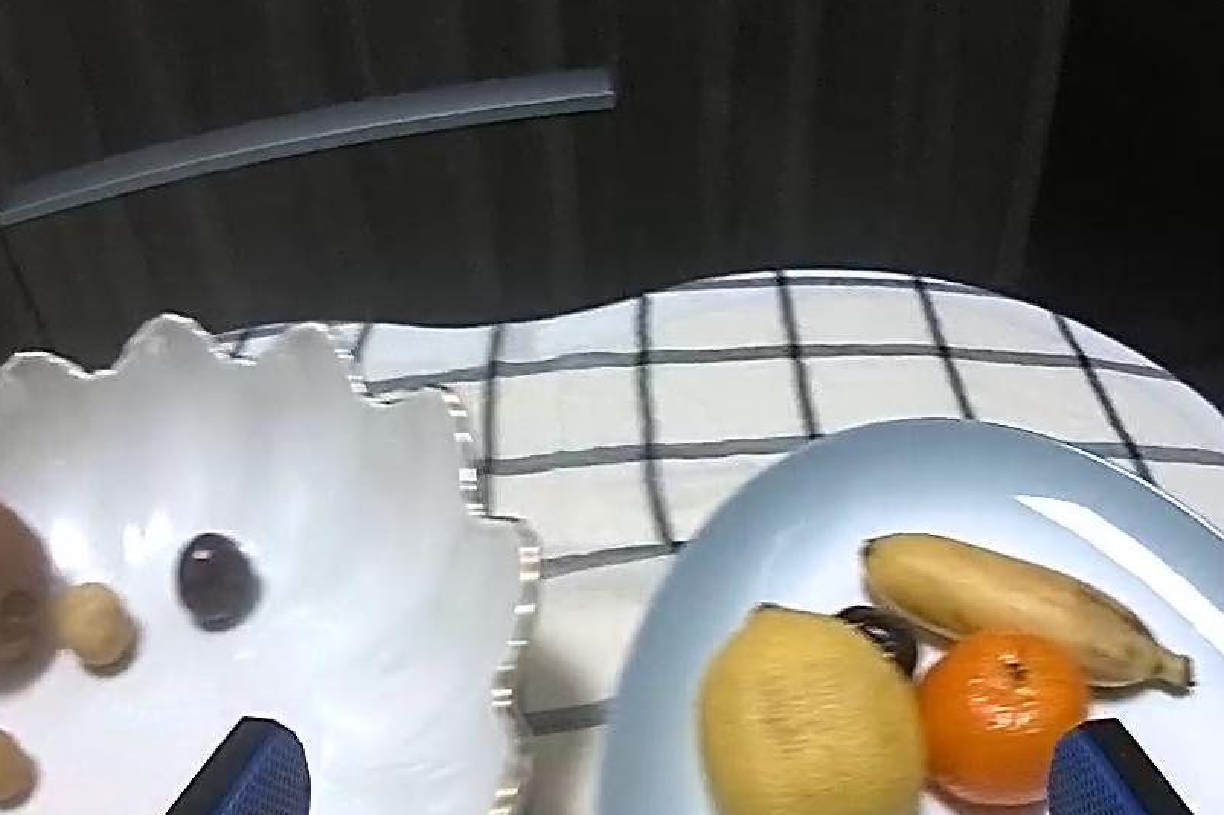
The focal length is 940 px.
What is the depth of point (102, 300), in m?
0.778
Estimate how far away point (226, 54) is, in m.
0.656
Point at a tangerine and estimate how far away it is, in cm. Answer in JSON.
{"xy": [997, 698], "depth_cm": 21.9}
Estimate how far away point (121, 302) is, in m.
0.785
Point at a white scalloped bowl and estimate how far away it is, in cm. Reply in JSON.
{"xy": [387, 629], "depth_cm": 26.8}
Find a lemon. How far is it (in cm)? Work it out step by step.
Pixel: (811, 739)
Opposite edges: (703, 755), (915, 702)
Apparent size = √((915 - 703)² + (755 - 702)²) = 219 px
Actual size ≈ 5.0 cm
Depth = focal length × actual size / apparent size = 940 × 5.0 / 219 = 21.5 cm
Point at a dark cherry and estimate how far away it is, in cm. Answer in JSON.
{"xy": [218, 582], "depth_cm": 27.0}
